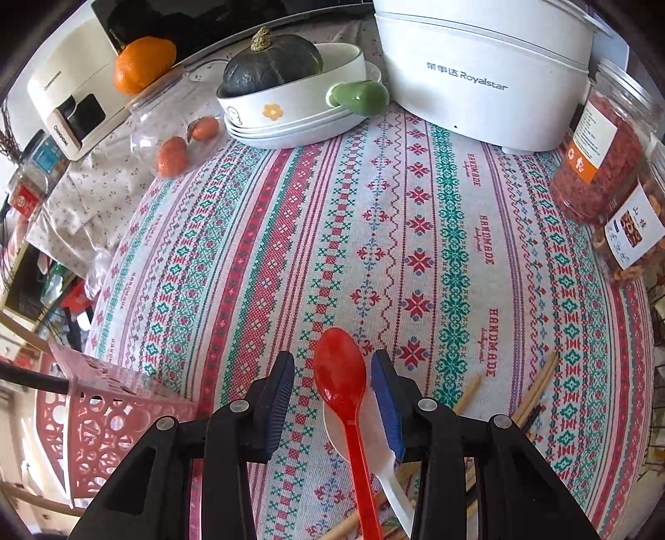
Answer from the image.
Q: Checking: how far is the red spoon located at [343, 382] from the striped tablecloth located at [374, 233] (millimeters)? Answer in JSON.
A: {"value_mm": 99}
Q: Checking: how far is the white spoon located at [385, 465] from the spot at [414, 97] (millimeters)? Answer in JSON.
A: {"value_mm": 278}
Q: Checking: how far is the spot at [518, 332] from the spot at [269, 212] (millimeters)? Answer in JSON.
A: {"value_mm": 198}
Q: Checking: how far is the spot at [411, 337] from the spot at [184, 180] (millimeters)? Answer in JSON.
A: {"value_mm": 289}
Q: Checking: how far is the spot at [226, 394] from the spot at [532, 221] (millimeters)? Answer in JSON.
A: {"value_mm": 251}
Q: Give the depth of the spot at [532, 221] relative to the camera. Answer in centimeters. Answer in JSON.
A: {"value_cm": 14.7}
